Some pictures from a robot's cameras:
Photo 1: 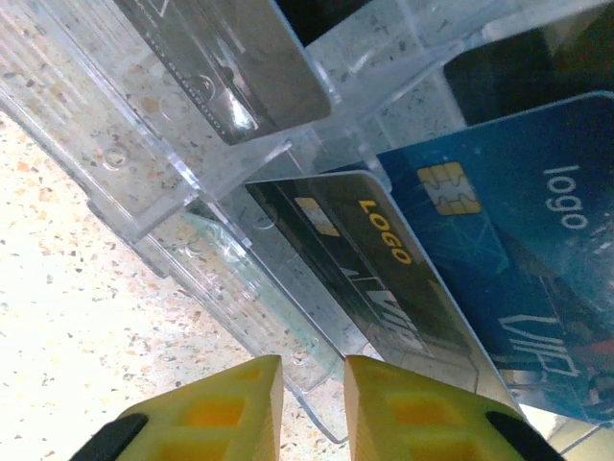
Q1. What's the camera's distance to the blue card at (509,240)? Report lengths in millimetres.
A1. 66 mm

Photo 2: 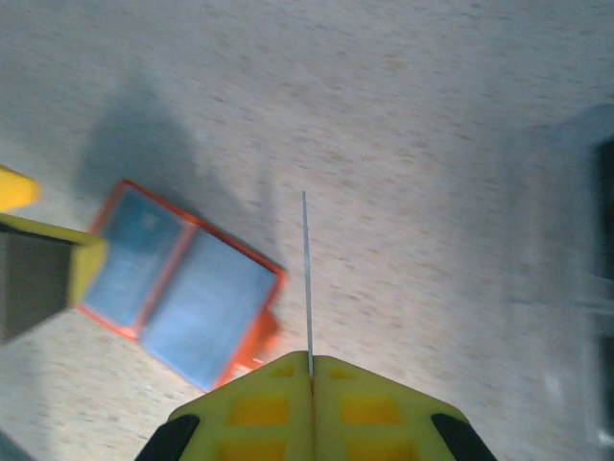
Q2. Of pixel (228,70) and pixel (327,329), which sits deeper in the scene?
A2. pixel (228,70)

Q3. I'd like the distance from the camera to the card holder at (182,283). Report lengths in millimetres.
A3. 267 mm

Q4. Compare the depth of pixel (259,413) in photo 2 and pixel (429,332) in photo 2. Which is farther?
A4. pixel (429,332) in photo 2

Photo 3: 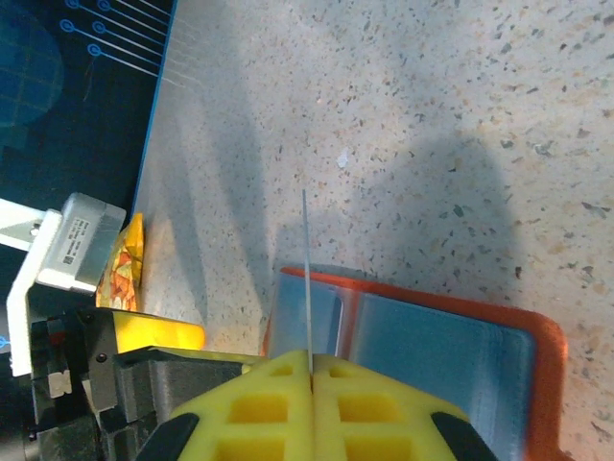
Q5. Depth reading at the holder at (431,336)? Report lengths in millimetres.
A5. 118 mm

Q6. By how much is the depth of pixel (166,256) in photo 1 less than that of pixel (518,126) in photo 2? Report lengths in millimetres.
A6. 117 mm

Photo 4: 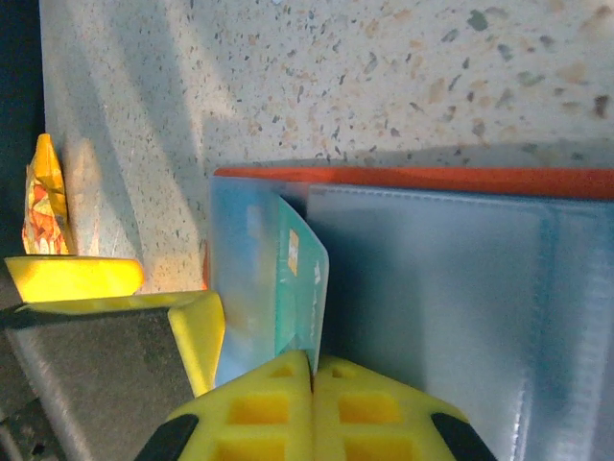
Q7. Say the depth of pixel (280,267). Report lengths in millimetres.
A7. 121 mm

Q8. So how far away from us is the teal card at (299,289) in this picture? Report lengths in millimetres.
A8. 105 mm

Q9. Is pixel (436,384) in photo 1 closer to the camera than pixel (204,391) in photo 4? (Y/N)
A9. Y

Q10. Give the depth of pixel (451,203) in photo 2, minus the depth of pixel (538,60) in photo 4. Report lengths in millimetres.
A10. 178 mm

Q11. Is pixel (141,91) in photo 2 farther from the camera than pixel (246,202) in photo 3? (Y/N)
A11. Y

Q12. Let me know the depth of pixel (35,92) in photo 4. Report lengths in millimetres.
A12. 488 mm

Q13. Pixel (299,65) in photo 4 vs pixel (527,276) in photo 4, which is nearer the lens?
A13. pixel (527,276) in photo 4

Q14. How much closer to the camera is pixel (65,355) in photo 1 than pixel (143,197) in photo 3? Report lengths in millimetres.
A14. 389 mm

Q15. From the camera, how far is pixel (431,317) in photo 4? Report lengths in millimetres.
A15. 83 mm

